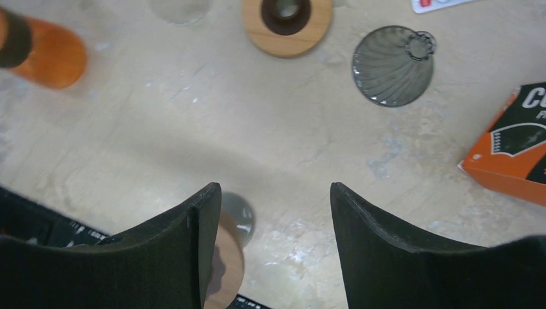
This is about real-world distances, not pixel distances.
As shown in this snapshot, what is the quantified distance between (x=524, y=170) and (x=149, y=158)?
0.46 metres

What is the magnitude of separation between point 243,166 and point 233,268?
167 mm

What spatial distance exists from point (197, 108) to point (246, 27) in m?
0.13

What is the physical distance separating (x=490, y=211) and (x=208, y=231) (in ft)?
1.37

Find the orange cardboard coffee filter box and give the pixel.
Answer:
(508, 154)

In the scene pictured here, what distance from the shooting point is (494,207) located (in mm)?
381

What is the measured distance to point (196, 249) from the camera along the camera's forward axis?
104mm

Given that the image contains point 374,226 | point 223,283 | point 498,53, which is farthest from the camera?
point 498,53

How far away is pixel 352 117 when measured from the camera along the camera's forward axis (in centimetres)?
38.4

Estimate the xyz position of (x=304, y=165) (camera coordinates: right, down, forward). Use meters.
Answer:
(0.037, 0.008, 0.390)

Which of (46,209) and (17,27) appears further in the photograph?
(46,209)

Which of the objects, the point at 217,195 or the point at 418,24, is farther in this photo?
the point at 418,24

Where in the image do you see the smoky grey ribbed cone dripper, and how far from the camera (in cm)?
(393, 64), 37.5 cm

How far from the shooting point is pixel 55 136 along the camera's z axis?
0.41m

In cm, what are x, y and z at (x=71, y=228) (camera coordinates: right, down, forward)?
(-30.5, 10.2, 40.9)

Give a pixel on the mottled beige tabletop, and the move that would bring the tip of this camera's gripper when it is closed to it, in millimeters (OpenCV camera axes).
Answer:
(193, 129), offset (-118, -58, 245)

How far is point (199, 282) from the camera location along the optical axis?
0.11 metres

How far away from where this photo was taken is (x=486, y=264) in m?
0.04

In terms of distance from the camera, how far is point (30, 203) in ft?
1.35

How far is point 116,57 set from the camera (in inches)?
15.55
